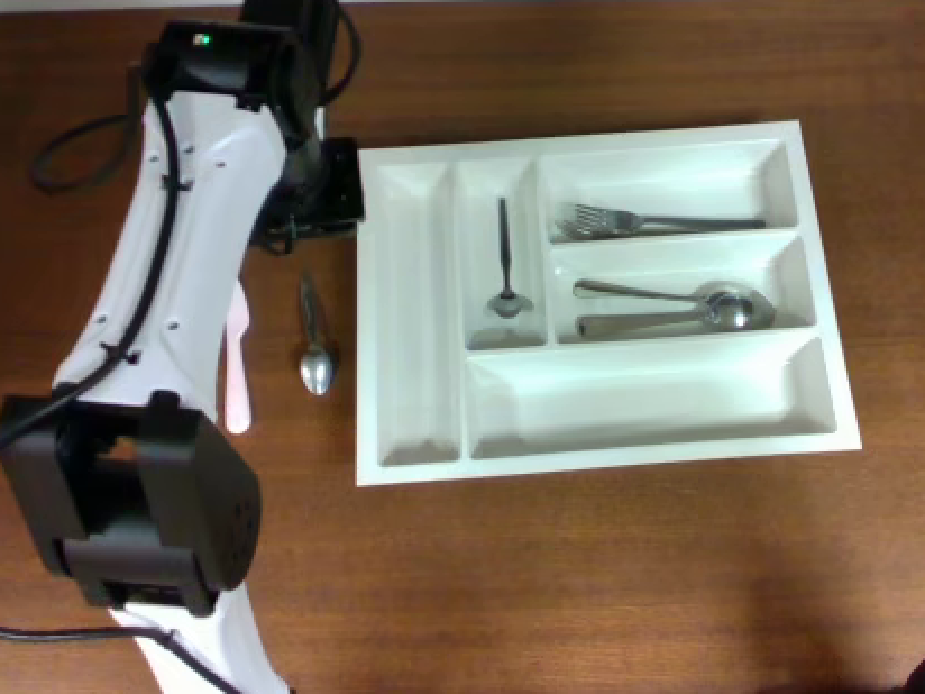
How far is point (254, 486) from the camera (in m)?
0.535
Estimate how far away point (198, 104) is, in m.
0.541
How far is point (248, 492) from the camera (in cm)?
52.5
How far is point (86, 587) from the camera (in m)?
0.515
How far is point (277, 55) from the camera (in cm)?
55.6
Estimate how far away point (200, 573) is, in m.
0.501
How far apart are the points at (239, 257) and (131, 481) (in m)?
0.126
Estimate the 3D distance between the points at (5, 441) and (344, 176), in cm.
33.6
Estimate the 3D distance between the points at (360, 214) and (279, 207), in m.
0.058
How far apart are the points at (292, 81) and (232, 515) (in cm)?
23.6
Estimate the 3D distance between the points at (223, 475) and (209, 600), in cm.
7.5
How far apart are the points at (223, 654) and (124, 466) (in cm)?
13.2
